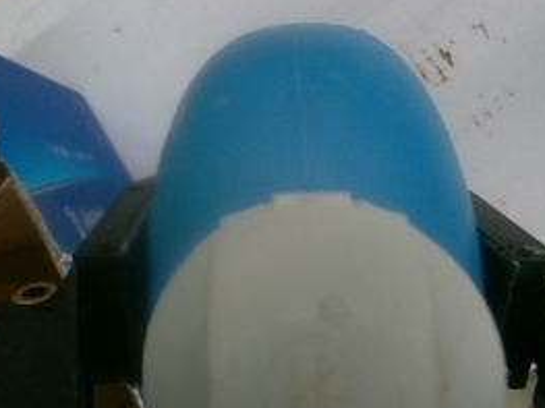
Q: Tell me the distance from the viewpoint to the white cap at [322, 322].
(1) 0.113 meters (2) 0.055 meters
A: 2
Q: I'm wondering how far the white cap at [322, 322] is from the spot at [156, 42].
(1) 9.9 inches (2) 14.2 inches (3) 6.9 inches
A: 2
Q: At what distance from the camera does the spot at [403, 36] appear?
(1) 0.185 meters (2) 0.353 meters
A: 2
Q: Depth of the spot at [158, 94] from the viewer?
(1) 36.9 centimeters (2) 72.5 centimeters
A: 1
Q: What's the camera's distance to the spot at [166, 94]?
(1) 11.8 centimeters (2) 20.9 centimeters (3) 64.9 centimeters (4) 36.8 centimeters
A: 4
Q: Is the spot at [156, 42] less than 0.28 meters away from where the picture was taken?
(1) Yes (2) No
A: 2
